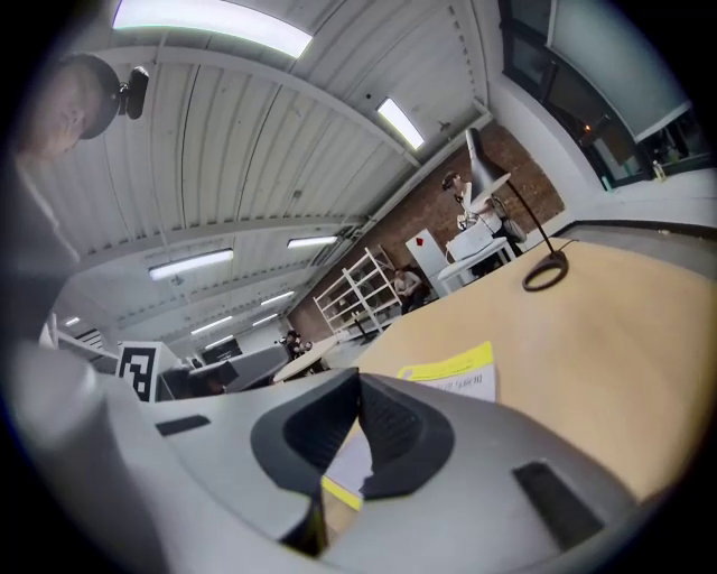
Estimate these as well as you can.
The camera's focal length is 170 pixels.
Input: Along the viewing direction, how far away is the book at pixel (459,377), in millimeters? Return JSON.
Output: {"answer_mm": 209}
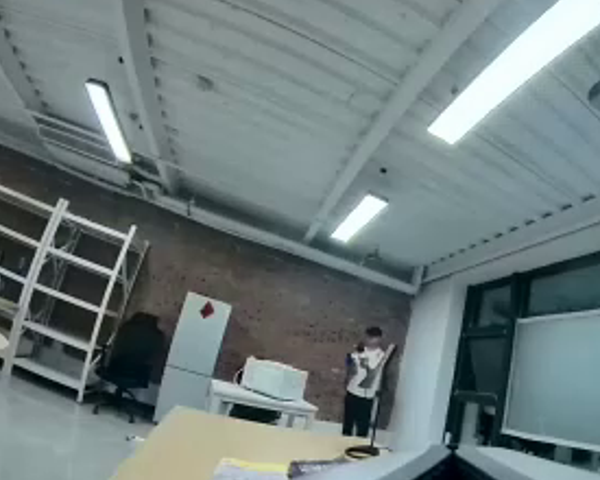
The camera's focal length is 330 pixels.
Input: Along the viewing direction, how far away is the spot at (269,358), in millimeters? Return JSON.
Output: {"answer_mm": 4473}
